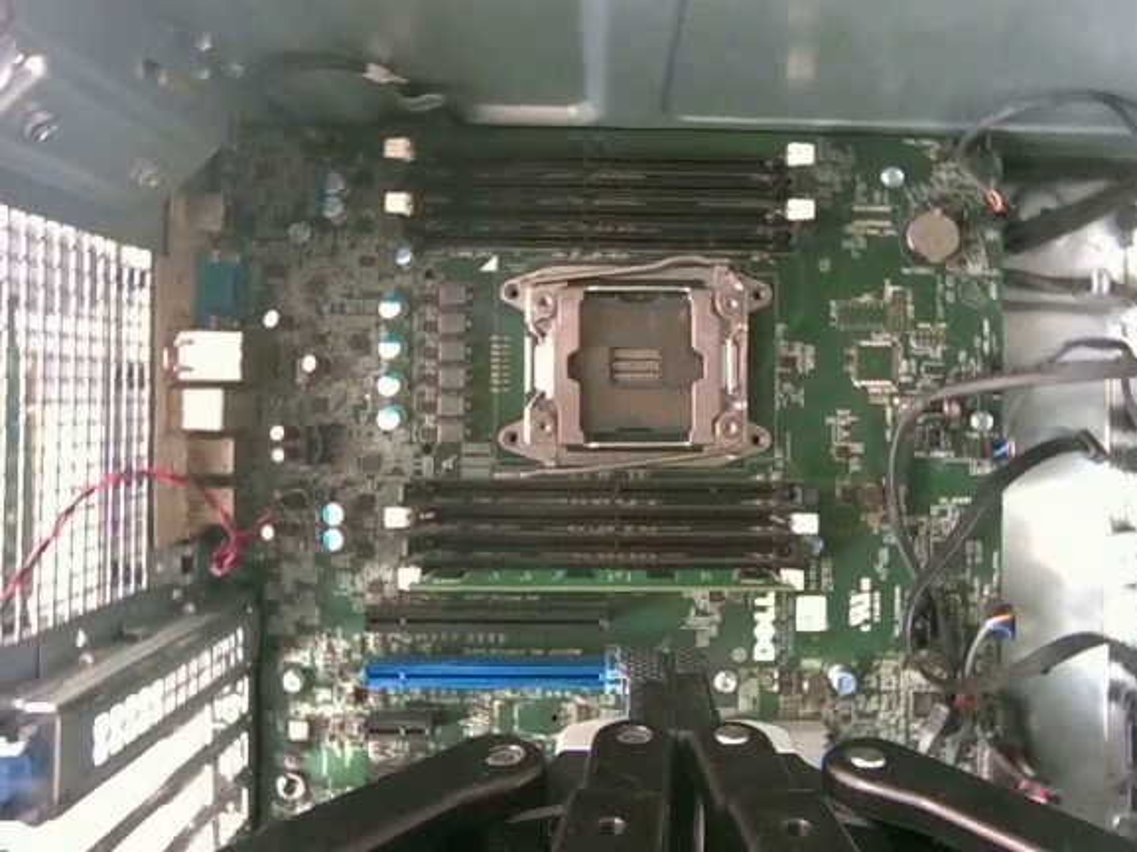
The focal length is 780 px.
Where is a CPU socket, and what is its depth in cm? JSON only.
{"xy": [637, 350], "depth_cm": 29.7}
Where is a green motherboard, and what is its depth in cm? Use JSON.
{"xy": [401, 249], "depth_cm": 29.4}
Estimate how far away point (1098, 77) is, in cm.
25.3
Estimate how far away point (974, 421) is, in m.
0.299
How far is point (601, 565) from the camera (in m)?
0.296
